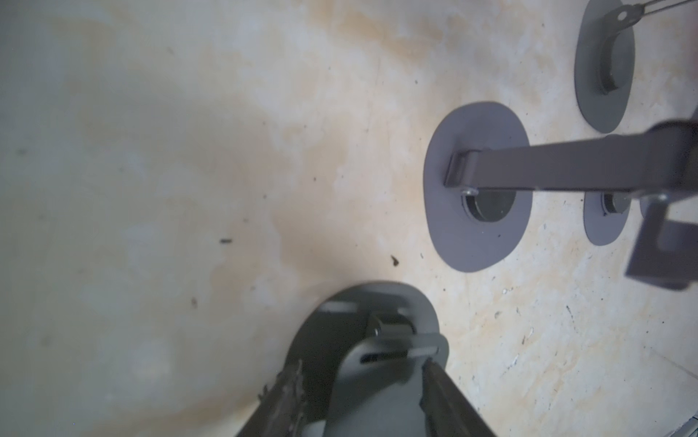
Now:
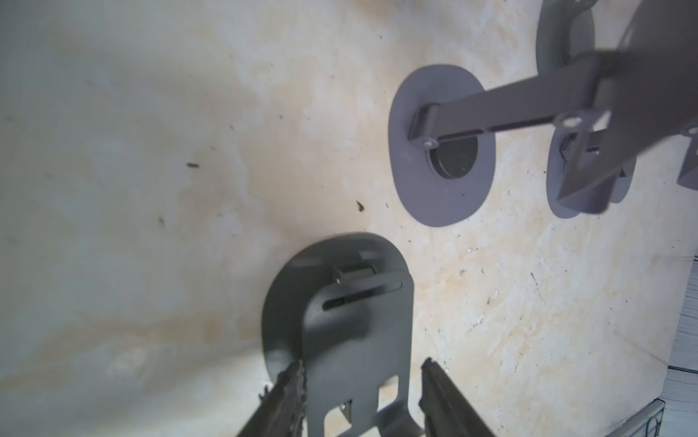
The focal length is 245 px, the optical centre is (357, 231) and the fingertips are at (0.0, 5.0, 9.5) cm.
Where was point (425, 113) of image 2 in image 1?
[462, 158]
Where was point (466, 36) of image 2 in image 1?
[503, 69]
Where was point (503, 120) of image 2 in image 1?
[563, 184]
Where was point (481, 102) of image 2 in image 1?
[534, 159]
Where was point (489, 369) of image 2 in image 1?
[523, 409]
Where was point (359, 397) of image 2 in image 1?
out of view
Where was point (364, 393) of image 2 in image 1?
out of view
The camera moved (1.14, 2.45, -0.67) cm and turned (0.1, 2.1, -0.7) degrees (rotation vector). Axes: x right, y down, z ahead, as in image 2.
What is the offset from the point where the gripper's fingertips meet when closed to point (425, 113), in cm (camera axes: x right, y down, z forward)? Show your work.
In image 1: (462, 158)
Lens distortion: small
Corrected for the turn = (462, 158) rotated by (-0.1, -2.1, 0.7) degrees = (452, 161)
Shift in y = 161 - 113 = 48 px
Pixels from centre = 161 - 231 = -70 px
Depth = (focal length * move down - pixels from centre * move ahead) / shift = (245 * 2.45 - (-70) * (-0.67)) / 48 = (600.25 - 46.9) / 48 = 553.35 / 48 = 11.5 cm
Right of the camera ~ 3.2 cm
Down from the camera ~ -5.2 cm
From the fingertips = (right, down, depth) - fingertips = (3.2, -5.2, 11.5) - (0.0, 5.0, 9.5) = (3.2, -10.2, 2.0) cm
Between the fingers? no
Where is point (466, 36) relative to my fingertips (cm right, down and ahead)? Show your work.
In image 1: (503, 69)
Lens distortion: small, but non-square pixels can throw off triangulation
Depth by eye ~ 13.9 cm
Right of the camera ~ 6.2 cm
Down from the camera ~ -10.4 cm
From the fingertips = (right, down, depth) - fingertips = (6.2, -10.4, 13.9) - (0.0, 5.0, 9.5) = (6.2, -15.4, 4.4) cm
Between the fingers? no
